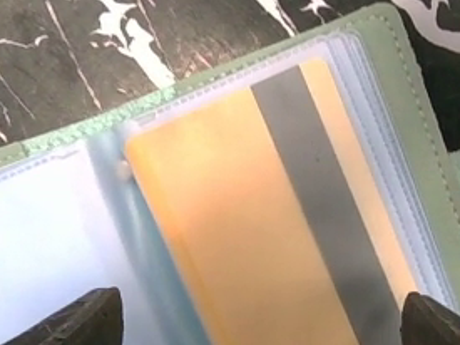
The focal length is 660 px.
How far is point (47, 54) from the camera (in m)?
0.172
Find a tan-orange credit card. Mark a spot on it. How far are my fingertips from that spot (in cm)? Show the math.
Where the fingertips would meet: pixel (260, 310), depth ≈ 14.9 cm
Tan-orange credit card: pixel (256, 181), depth ≈ 16.2 cm
Ahead = object depth - fingertip depth = 16.2 - 14.9 = 1.3 cm
Right of the fingertips ≈ -0.1 cm
Down from the fingertips ≈ -3.0 cm
Straight-line distance = √(ahead² + right² + down²) = √(1.3² + (-0.1)² + (-3.0)²) = 3.3 cm
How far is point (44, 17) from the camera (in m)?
0.172
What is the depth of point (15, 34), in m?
0.171
